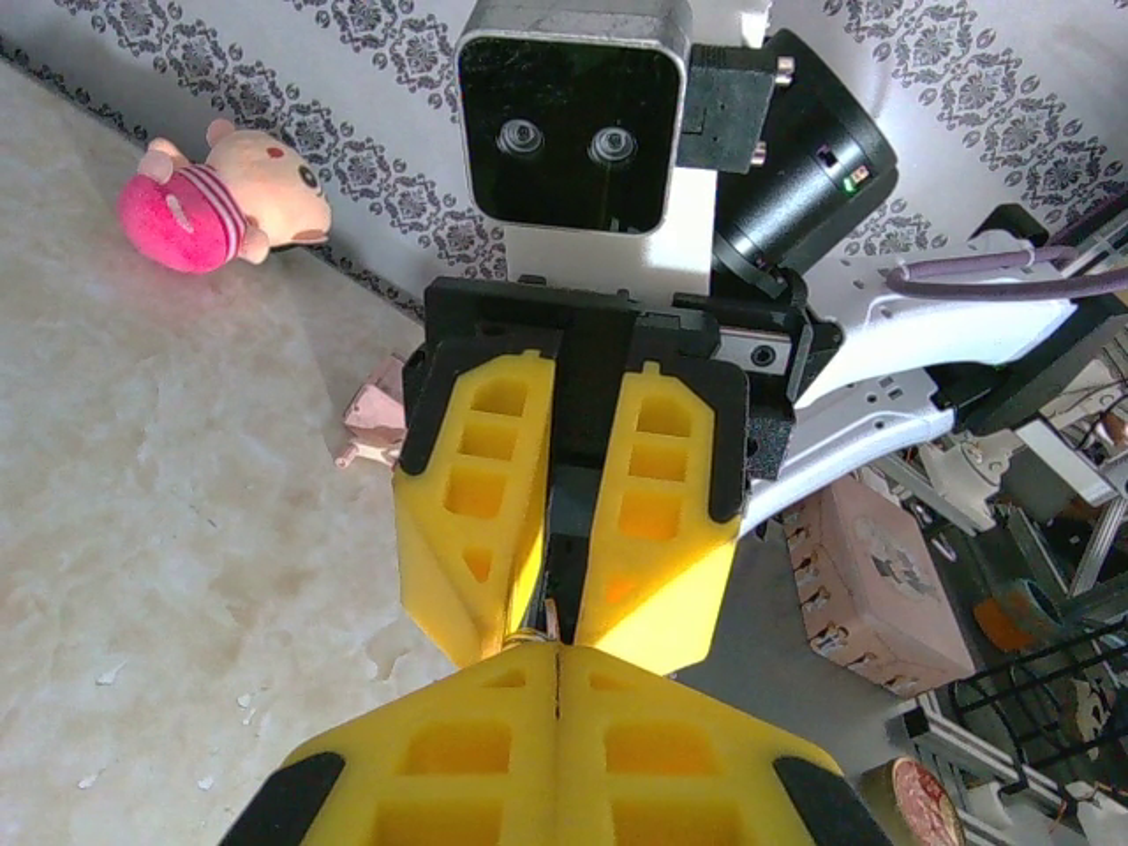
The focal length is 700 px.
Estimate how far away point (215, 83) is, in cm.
67.3
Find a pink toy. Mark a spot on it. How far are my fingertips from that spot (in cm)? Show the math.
Where the fingertips would meet: pixel (558, 681), depth: about 9.4 cm
Pink toy: pixel (189, 215), depth: about 53.4 cm
Forward = object depth - fingertip depth = 53.4 - 9.4 = 44.0 cm
Right of the fingertips: about -28.3 cm
Down from the fingertips: about -20.0 cm
Straight-line distance = sqrt(forward^2 + right^2 + down^2) = sqrt(44.0^2 + (-28.3)^2 + (-20.0)^2) = 56.0 cm
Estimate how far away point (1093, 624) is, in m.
2.76
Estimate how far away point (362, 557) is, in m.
0.51
